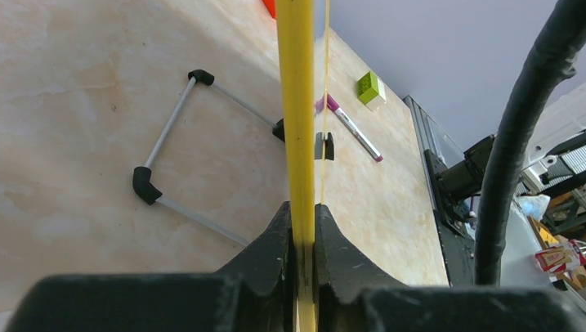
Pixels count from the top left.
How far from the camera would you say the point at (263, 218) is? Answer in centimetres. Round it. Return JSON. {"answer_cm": 30}
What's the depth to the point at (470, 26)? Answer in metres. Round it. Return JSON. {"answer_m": 0.76}
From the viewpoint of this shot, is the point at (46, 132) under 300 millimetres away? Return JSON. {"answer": true}
